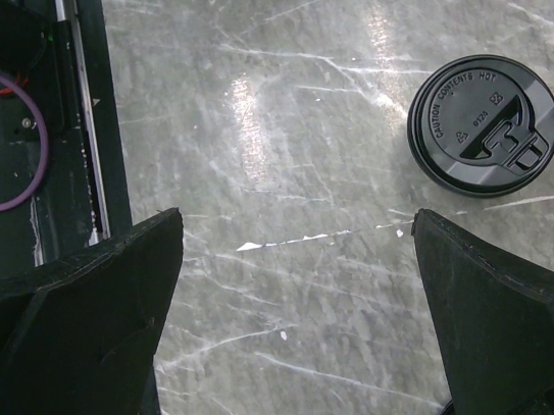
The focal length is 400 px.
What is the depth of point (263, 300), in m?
0.375
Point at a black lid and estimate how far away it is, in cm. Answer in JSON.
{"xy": [483, 121], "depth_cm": 24.3}
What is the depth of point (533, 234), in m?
0.343
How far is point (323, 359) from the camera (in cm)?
36.4
